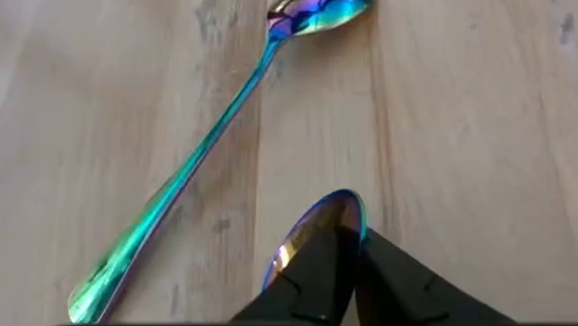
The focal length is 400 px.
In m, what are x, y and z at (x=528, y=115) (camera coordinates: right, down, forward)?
(0.070, -0.014, 0.112)

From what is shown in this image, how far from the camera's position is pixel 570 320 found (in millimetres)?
89

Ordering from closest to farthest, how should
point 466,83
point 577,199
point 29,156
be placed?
point 577,199 → point 466,83 → point 29,156

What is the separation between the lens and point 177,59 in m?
0.154

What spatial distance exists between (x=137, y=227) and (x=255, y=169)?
41 millimetres

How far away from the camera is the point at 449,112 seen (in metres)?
0.118

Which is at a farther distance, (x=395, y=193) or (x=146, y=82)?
(x=146, y=82)

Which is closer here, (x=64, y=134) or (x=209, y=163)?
(x=209, y=163)

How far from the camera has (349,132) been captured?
12.4 cm

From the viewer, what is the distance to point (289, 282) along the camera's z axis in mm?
71

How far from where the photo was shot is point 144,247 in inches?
4.86

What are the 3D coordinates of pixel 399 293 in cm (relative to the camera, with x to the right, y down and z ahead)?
(1.9, 2.2, 6.6)

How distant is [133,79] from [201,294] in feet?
0.292

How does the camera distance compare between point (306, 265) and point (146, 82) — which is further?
point (146, 82)

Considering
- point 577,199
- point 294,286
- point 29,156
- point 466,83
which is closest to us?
point 294,286

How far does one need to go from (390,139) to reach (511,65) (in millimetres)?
44

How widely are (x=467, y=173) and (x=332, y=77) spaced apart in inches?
2.13

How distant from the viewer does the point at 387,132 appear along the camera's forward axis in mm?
121

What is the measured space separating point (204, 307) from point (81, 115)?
0.301ft

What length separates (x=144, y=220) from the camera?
12.3cm

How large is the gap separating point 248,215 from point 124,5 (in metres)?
0.116

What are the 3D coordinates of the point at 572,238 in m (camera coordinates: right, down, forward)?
(0.072, 0.019, 0.096)

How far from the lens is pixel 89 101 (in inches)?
6.17
